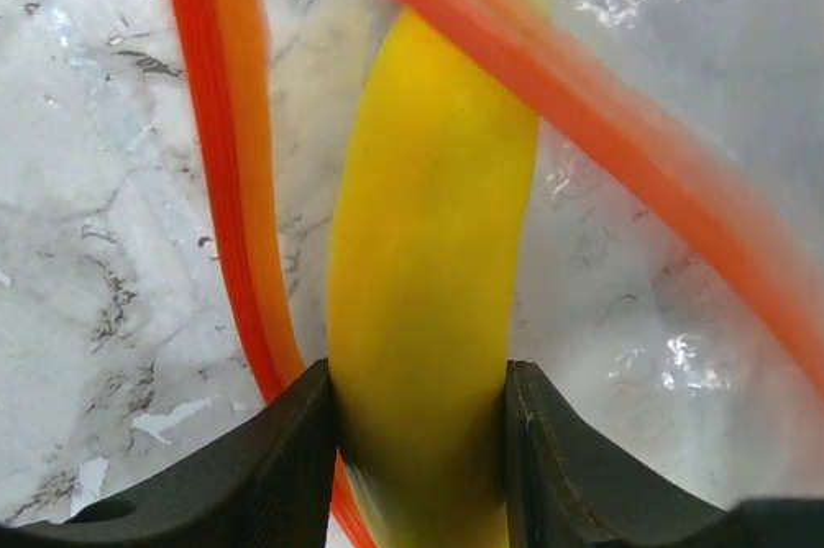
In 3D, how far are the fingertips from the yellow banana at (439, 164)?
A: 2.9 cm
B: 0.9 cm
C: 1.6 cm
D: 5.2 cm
D: 5.2 cm
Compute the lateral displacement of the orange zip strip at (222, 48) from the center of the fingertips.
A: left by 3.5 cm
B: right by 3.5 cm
A: left by 3.5 cm
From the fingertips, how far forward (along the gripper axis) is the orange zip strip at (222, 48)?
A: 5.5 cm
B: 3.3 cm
B: 3.3 cm
